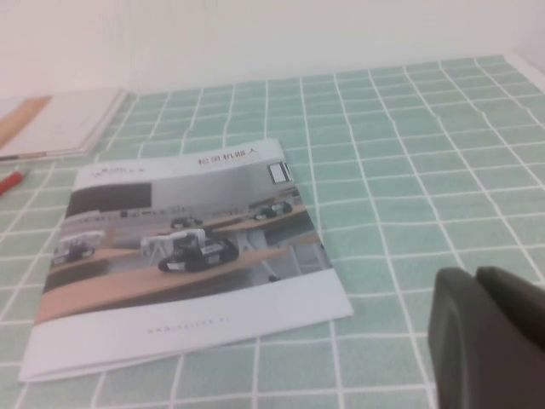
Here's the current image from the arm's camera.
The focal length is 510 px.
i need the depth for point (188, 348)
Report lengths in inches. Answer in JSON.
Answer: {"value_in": 12.9}
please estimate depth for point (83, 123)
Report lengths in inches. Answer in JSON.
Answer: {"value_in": 26.4}
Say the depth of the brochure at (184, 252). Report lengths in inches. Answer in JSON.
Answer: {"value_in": 16.3}
